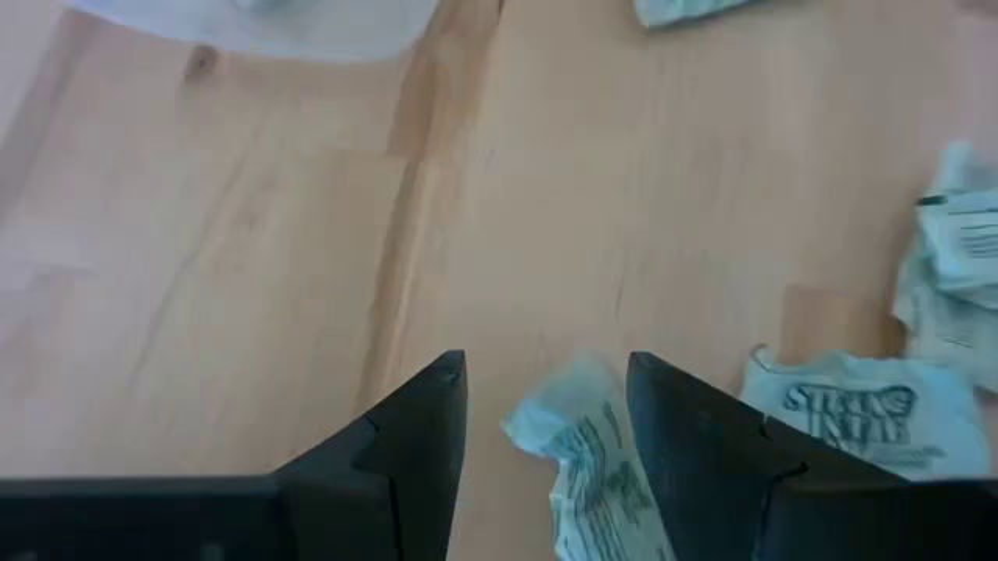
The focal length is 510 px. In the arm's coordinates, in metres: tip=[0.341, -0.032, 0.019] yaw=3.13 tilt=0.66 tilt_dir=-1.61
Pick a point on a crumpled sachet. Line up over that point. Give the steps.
Crumpled sachet: pixel (585, 452)
Where the gripper would land: (544, 381)
Error right in the picture: about 0.009 m
Error up in the picture: about -0.017 m
Picture right, in the arm's axes = (cos(yaw), sin(yaw)) = (cos(3.13), sin(3.13)) = (-1.000, 0.012)
Picture up, in the arm's axes = (-sin(yaw), cos(yaw)) = (-0.012, -1.000)
Move = error right * picture right + error up * picture up = 0.009 * (-1.000, 0.012) + (-0.017) * (-0.012, -1.000) = (-0.009, 0.017) m
Goal = tip + move = (0.341, -0.032) + (-0.009, 0.017) = (0.332, -0.015) m
Length of the move = sqrt((-0.009)^2 + 0.017^2) = 0.019 m
Already lined up (within 0.02 m)? 0.019 < 0.02, so yes
